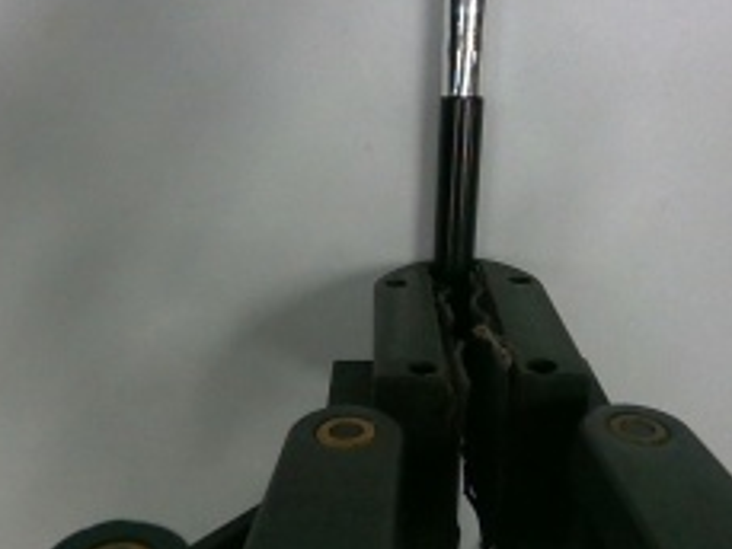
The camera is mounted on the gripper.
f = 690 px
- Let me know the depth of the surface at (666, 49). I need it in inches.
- 3.8 in
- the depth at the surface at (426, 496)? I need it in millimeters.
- 79 mm
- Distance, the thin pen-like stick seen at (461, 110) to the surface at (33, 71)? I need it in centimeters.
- 5.8 cm
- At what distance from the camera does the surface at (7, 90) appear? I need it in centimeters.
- 9.6 cm
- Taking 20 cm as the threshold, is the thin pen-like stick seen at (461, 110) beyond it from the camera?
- no
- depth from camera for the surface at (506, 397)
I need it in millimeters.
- 74 mm
